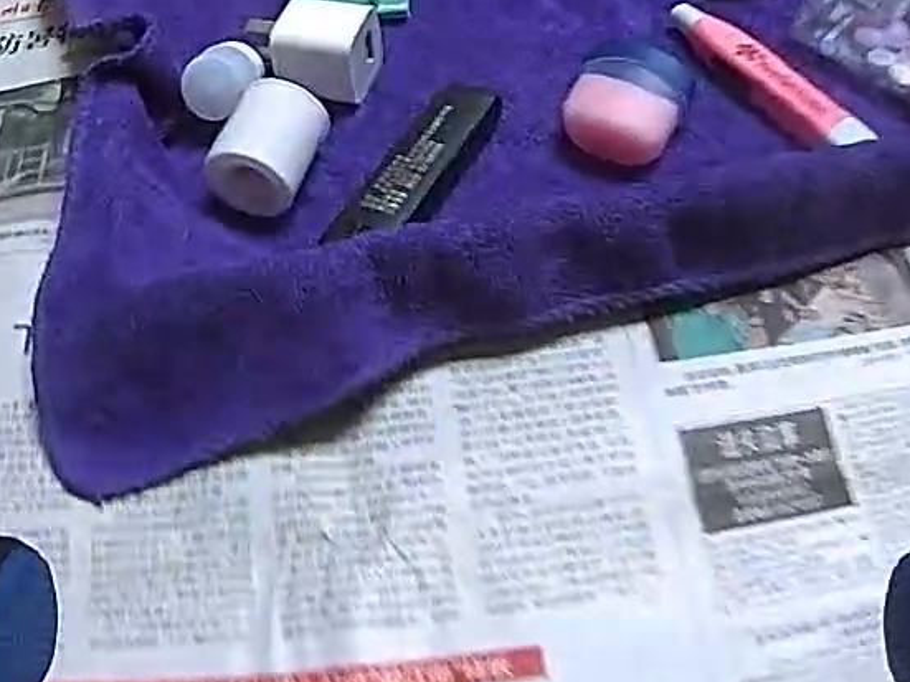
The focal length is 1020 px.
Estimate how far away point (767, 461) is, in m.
0.255
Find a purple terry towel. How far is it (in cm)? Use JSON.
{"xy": [488, 269], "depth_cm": 25.9}
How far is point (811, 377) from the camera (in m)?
0.269
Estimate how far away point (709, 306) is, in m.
0.284
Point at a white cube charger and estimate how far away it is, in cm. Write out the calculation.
Position in the image: (326, 50)
Endpoints: (278, 18), (379, 71)
Size in the image = √((379 − 278)² + (71 − 18)²) = 114 px
Physical size ≈ 3.7 cm
Distance from the camera = focal length × physical size / size in the image = 1020 × 3.7 / 114 = 33.1 cm
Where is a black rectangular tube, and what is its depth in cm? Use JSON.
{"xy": [415, 165], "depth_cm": 29.8}
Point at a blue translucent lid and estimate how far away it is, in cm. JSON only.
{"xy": [644, 66], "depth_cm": 31.2}
